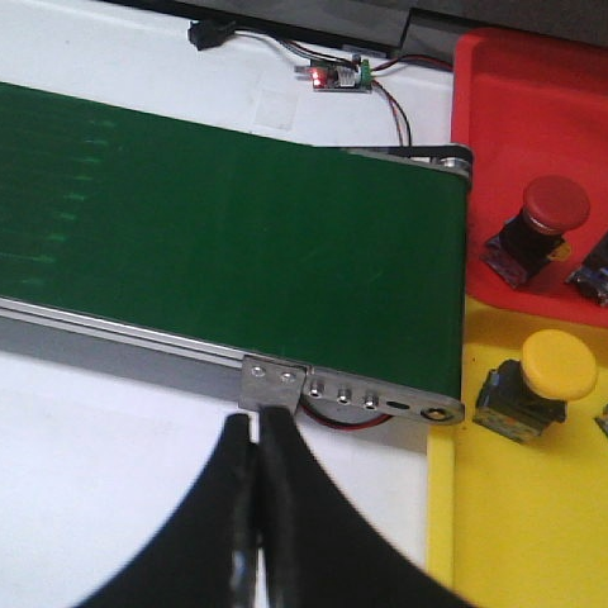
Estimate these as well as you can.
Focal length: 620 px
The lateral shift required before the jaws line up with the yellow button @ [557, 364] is 14.8 centimeters right.
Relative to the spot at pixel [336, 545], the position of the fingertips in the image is higher.
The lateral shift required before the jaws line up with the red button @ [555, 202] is 17.0 centimeters right.
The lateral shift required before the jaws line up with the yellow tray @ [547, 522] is 15.9 centimeters right.
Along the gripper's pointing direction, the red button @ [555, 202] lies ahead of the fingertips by 26.0 centimeters.
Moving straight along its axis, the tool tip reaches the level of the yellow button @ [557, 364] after 18.2 centimeters.
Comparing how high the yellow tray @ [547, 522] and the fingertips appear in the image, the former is lower.
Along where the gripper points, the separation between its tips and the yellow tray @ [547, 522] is 18.3 centimeters.
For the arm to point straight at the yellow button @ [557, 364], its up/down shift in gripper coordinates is 7.3 centimeters down.
